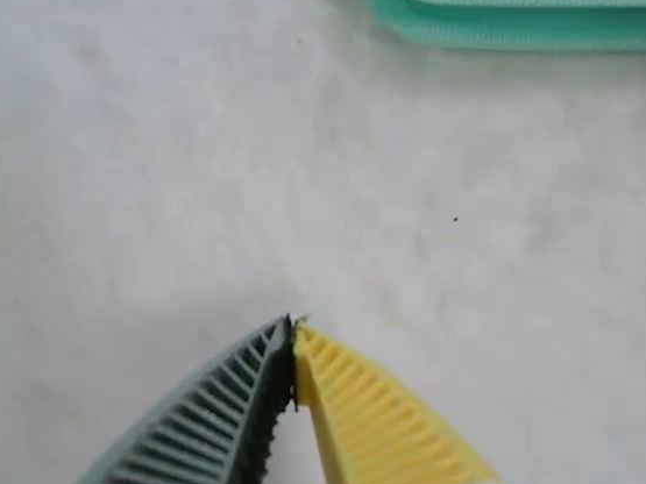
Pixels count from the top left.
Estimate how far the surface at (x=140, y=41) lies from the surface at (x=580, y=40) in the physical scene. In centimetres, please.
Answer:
13.6 centimeters
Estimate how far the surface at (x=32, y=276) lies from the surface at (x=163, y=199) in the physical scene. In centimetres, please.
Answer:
4.7 centimeters
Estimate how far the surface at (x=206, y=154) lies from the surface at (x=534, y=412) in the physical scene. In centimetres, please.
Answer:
12.2 centimeters
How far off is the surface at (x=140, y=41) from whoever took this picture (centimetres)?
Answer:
17.2 centimeters
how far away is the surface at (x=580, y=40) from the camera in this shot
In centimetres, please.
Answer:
15.3 centimeters
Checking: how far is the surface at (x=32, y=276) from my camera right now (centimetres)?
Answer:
16.4 centimeters
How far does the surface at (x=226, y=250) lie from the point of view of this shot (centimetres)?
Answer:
15.9 centimeters
